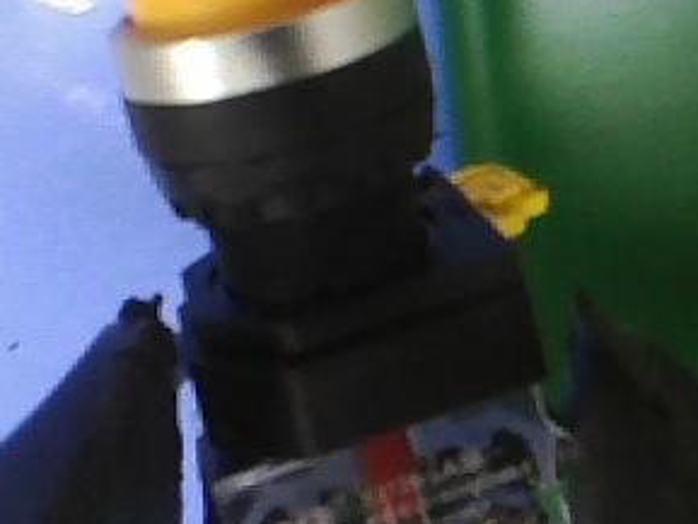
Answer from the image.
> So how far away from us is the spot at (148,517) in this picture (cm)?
The spot at (148,517) appears at a camera distance of 11.3 cm.
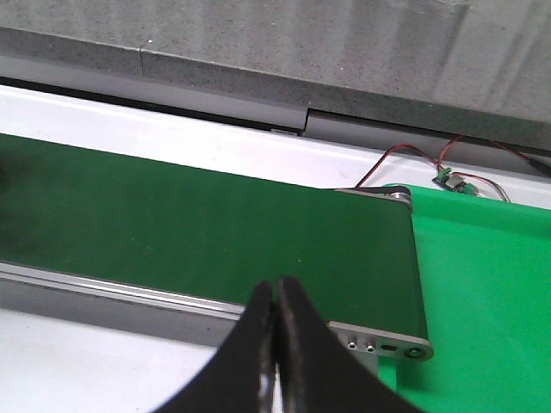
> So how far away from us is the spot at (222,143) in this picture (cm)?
The spot at (222,143) appears at a camera distance of 57.4 cm.
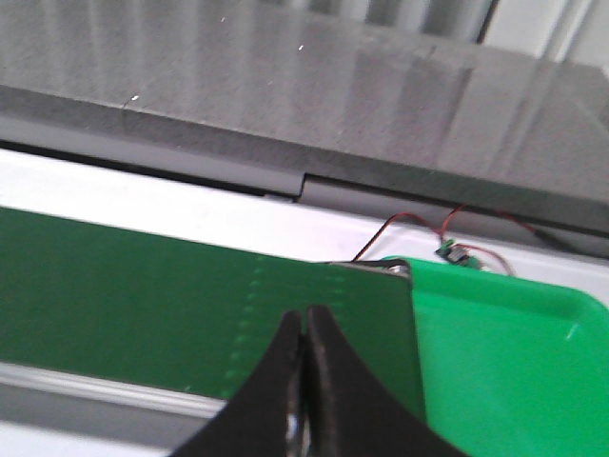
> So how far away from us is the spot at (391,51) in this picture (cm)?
The spot at (391,51) appears at a camera distance of 90.6 cm.
